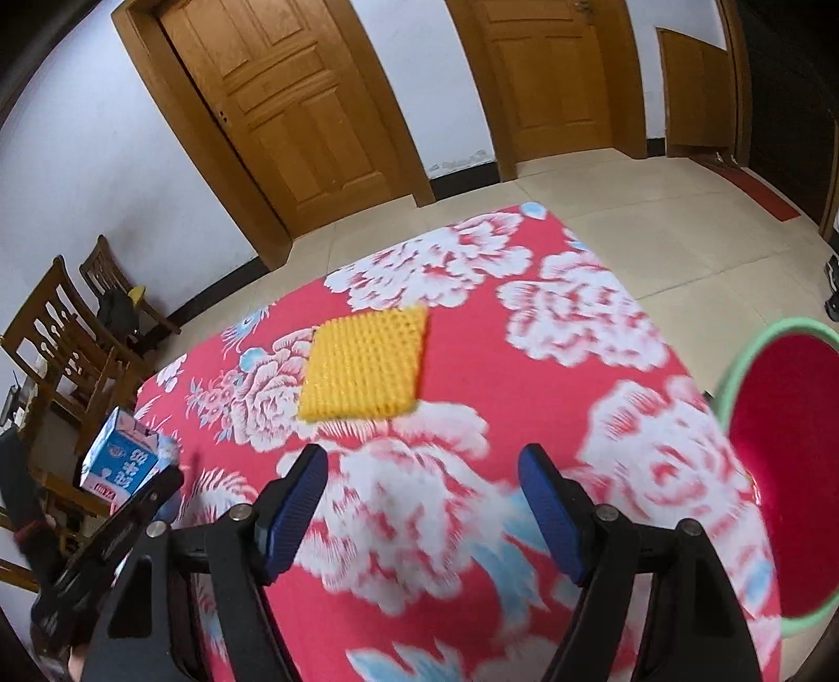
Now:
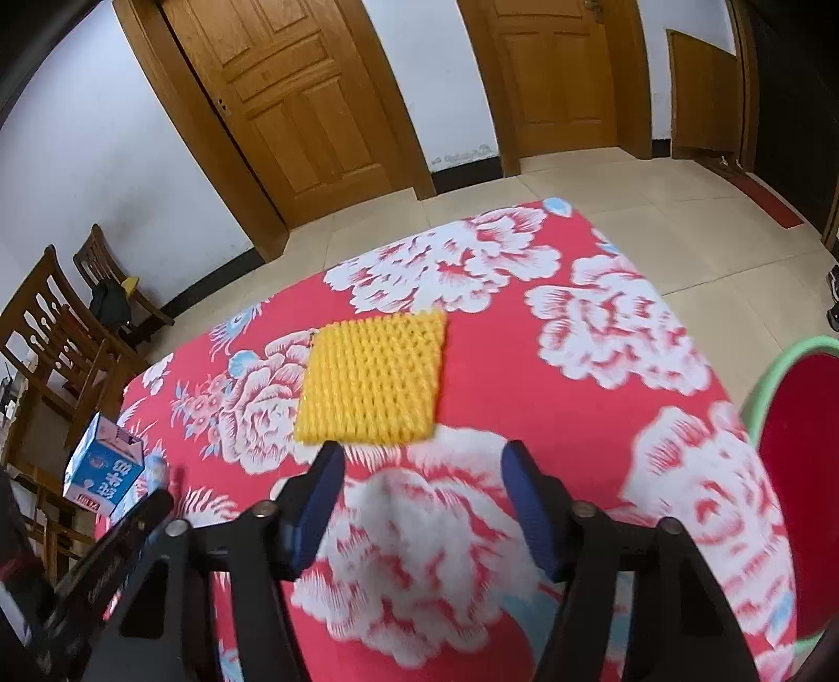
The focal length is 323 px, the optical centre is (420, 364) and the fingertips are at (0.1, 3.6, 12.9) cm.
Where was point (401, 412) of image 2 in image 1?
[387, 390]
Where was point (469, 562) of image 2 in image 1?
[443, 516]
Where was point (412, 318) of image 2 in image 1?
[399, 313]
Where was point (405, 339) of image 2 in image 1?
[392, 330]
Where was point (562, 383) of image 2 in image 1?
[527, 363]
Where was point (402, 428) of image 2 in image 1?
[388, 403]
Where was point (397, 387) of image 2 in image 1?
[385, 370]
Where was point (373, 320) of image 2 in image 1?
[366, 316]
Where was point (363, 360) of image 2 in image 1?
[356, 349]
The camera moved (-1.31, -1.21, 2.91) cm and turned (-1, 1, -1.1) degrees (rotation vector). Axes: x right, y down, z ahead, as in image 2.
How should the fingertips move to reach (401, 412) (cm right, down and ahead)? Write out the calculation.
Match in image 1: (387, 390)
Lens distortion: small
Without the rotation = (387, 390) rotated by (1, -1, 1.1) degrees = (381, 384)
Disparity in y = 384 - 412 = -28 px
Pixels from centre = 384 - 364 = 20 px
Depth = (focal length * move down - pixels from centre * move ahead) / disparity = (323 * (-1.21) - 20 * 2.91) / (-28) = (-390.83 - 58.2) / (-28) = -449.03 / (-28) = 16.0 cm
Right of the camera = (x - centre x) * depth / focal length = (401 - 420) * 16.0 / 323 = -0.9 cm
Down from the camera = (y - centre y) * depth / focal length = (412 - 364) * 16.0 / 323 = 2.4 cm
From the fingertips = (right, down, depth) - fingertips = (-0.9, 2.4, 16.0) - (0.1, 3.6, 12.9) = (-1.0, -1.2, 3.1) cm
Would closing now pinch that exact spot? no
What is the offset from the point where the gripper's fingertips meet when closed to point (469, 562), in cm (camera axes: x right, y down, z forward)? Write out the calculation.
Match in image 1: (443, 516)
Lens distortion: too large to triangulate
Depth by eye ~ 11.5 cm
Right of the camera ~ 2.0 cm
Down from the camera ~ 8.2 cm
From the fingertips = (right, down, depth) - fingertips = (2.0, 8.2, 11.5) - (0.1, 3.6, 12.9) = (1.9, 4.6, -1.4) cm
Would closing now pinch that exact spot? no
